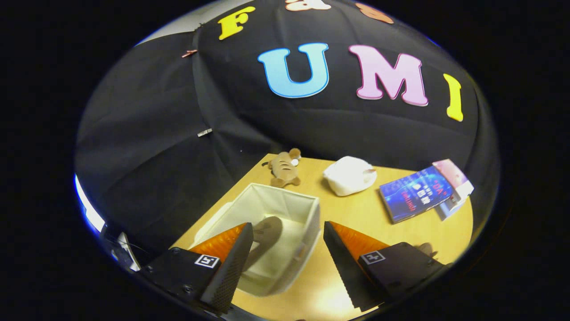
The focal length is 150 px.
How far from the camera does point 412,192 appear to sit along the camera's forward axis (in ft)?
1.16

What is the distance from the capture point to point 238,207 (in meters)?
0.34

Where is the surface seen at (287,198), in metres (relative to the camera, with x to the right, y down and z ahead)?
(-0.004, 0.092, 0.351)

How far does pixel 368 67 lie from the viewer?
0.40m

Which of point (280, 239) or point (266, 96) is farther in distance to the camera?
point (266, 96)

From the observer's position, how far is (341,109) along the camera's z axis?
0.58 metres

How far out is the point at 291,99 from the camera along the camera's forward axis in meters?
0.64

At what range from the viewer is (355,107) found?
547 mm

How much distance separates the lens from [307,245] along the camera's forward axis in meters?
0.27

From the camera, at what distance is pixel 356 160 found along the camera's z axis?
18.49 inches

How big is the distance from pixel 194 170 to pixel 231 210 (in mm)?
675

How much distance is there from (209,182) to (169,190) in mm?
297

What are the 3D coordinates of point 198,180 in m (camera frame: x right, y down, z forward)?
(-0.592, 0.107, 0.823)

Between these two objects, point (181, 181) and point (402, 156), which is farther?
point (181, 181)

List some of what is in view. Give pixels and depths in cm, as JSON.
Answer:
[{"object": "open fabric storage box", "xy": [297, 203], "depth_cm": 34.4}]

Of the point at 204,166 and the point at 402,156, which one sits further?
the point at 204,166

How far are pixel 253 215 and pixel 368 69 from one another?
75.1cm

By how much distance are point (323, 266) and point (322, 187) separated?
33.4 cm
